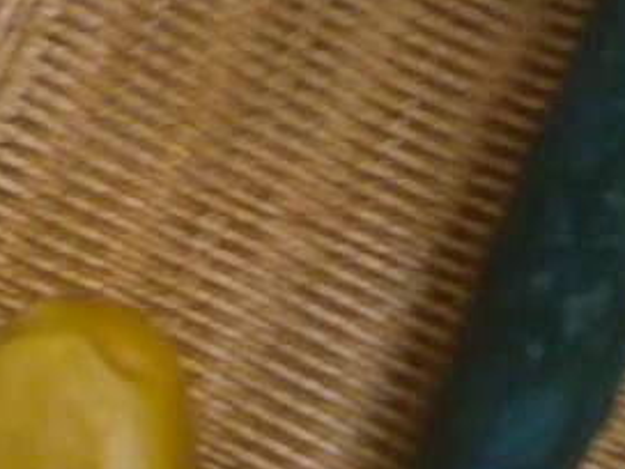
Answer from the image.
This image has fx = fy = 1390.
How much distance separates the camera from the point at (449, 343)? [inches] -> 11.9
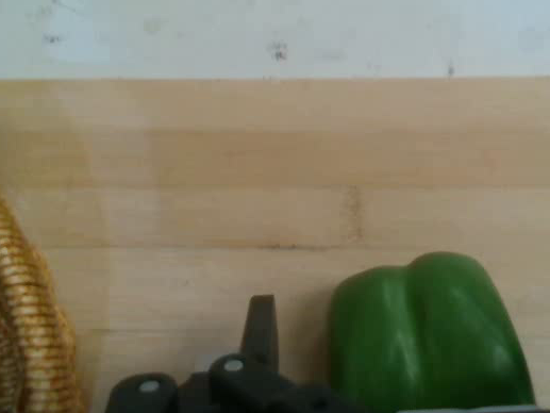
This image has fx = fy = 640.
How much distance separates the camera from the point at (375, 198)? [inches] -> 10.0
